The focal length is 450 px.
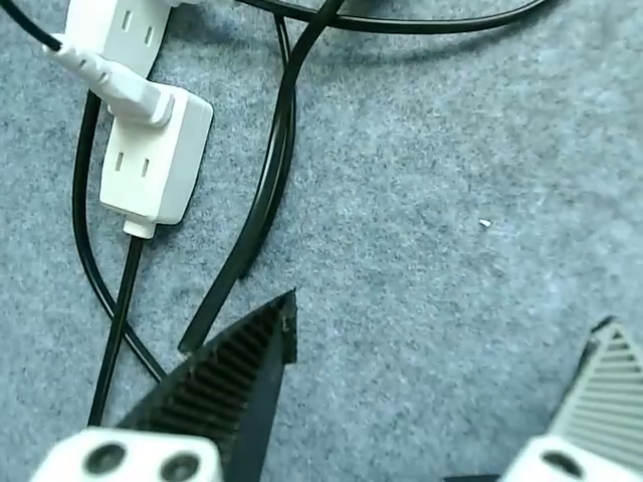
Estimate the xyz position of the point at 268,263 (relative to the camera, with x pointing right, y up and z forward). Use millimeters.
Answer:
(-19, -8, 165)

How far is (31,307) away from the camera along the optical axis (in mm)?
203

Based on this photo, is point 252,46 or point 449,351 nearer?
point 449,351

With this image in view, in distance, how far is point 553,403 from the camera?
0.132m

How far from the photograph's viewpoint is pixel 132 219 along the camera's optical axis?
0.169 metres

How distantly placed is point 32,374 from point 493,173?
20.6cm

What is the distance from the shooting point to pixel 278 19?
6.06 inches

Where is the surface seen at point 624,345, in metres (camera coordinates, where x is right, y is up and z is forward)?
(0.066, -0.023, 0.099)

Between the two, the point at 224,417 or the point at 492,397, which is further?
the point at 492,397

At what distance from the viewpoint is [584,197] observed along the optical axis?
13.1cm

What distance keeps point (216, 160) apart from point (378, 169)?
0.063 metres

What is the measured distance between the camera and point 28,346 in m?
0.202

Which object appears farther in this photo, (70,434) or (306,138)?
(70,434)

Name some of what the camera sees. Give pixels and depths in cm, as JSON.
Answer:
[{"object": "white seated plug", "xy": [111, 80], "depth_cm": 13.8}]

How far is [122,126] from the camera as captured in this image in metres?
0.162

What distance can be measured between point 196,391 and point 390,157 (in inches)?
3.79

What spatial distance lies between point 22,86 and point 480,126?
20.1cm

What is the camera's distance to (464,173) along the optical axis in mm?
143
